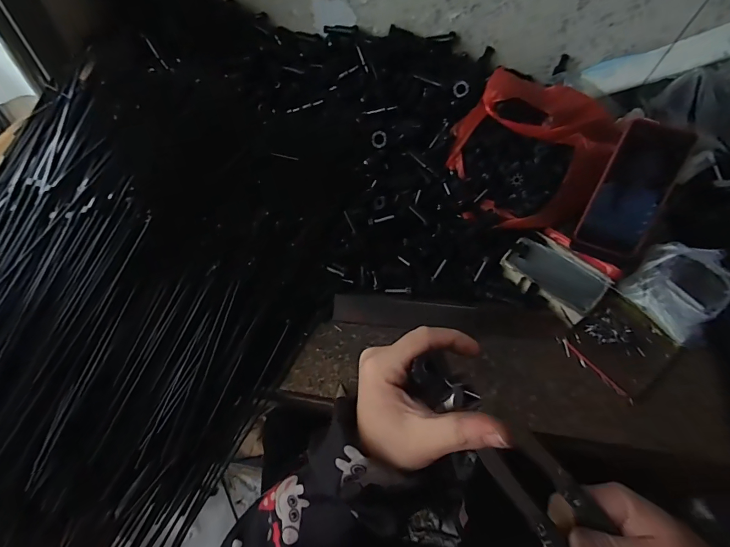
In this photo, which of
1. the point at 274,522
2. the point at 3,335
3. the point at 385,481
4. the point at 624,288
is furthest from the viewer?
the point at 624,288

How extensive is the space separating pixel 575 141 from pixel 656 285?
22.6cm

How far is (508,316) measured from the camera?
1.787ft

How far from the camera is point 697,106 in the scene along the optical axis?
621 millimetres

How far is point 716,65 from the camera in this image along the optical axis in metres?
0.68

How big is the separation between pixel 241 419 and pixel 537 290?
0.42 meters

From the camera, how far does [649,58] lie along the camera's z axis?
2.177ft

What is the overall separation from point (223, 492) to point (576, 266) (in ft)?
3.51

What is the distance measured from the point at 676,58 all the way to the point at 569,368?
0.62 metres

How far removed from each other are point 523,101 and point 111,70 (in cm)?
58.0

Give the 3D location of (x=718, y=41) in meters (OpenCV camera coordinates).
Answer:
(0.598, -0.393, 0.681)

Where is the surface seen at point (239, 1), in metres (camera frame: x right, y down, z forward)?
(-0.245, -0.528, 0.751)

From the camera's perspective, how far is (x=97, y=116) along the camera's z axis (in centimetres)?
48.7

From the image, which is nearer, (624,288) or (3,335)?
(3,335)

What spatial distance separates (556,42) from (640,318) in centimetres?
52.9

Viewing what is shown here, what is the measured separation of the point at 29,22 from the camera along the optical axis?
0.57 m

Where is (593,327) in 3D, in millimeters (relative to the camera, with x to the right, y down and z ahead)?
(301, 71, 534)

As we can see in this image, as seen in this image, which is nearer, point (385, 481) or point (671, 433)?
point (385, 481)

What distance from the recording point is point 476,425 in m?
0.21

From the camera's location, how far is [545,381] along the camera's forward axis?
0.51 m

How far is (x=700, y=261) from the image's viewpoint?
0.52 metres

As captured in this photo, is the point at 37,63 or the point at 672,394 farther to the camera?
the point at 37,63

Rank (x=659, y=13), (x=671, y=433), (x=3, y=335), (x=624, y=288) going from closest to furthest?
1. (x=3, y=335)
2. (x=671, y=433)
3. (x=624, y=288)
4. (x=659, y=13)
